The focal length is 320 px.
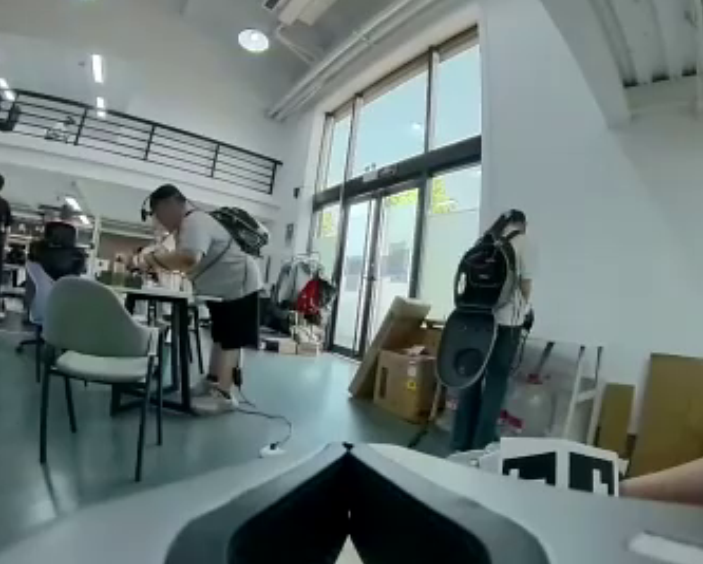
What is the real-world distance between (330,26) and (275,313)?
4.999 meters

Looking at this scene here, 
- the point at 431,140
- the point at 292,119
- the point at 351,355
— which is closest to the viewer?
the point at 431,140

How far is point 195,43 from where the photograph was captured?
481.9cm

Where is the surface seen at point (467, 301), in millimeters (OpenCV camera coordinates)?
(659, 107, 1743)

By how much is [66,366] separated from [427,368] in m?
2.193

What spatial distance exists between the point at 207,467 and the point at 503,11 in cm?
468.3

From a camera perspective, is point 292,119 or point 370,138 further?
point 292,119

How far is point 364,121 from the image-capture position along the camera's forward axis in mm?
4935

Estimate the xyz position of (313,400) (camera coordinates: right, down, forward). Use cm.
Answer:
(-31.0, 96.9, 249.1)

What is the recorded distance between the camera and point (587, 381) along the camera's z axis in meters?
1.704

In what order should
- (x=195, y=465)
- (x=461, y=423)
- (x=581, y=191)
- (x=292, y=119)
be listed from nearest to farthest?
(x=195, y=465), (x=461, y=423), (x=581, y=191), (x=292, y=119)

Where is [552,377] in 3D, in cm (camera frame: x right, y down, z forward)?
(126.3, 59.4, 176.5)

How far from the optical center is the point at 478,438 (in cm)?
171.0

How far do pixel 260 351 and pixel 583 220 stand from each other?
3.914 m

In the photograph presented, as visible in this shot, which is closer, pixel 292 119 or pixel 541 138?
pixel 541 138

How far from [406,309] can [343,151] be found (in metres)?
3.659

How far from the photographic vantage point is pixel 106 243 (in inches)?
198.46

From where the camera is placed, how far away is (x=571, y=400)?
147.7cm

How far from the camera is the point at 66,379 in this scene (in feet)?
3.713

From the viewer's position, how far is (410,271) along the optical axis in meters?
3.812

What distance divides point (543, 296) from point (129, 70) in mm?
6938

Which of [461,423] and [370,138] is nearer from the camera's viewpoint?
[461,423]

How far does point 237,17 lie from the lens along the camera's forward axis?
14.734 ft
